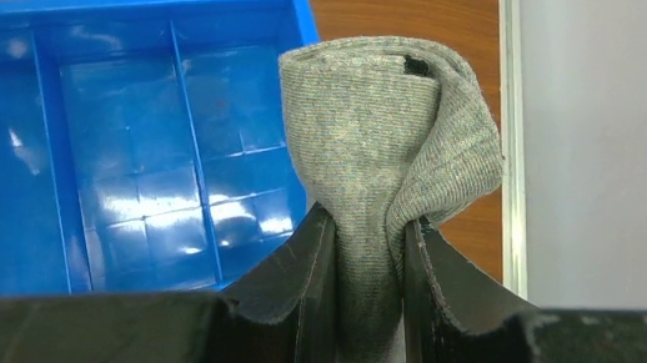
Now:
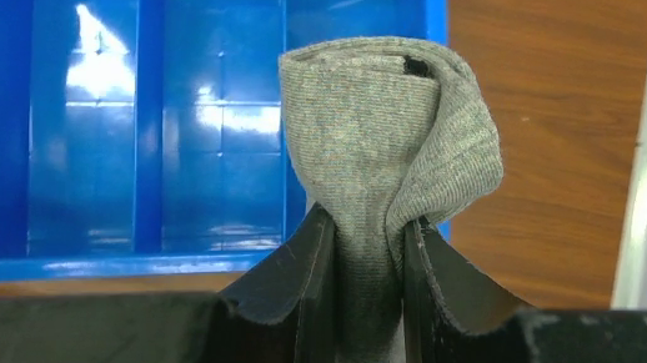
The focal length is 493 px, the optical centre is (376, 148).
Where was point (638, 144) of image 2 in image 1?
[503, 157]
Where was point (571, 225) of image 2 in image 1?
[457, 233]
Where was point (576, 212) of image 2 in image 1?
[459, 221]
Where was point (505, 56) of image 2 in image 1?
hidden
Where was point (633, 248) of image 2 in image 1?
[515, 248]
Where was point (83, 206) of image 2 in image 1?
hidden
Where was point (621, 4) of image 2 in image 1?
[469, 43]
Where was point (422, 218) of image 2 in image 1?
on the gripper
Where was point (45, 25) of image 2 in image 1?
out of view
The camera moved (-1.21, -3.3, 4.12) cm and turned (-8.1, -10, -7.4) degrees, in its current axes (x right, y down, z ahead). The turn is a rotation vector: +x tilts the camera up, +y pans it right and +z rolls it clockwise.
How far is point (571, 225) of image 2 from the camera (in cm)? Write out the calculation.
In image 1: (457, 233)
Lens distortion: small
Corrected for the turn = (457, 233) rotated by (8.1, 10, 7.4) degrees = (539, 180)
Disparity in y = 180 - 225 = -45 px
Pixels from centre = 180 - 148 = 32 px
Depth = (focal length · move down - pixels from centre · move ahead) / disparity = (493 · (-3.3) - 32 · 4.12) / (-45) = (-1626.9 - 131.84) / (-45) = -1758.74 / (-45) = 39.1 cm
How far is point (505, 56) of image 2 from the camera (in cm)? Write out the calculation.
In image 1: hidden, so can't triangulate
Depth ≈ 38.1 cm
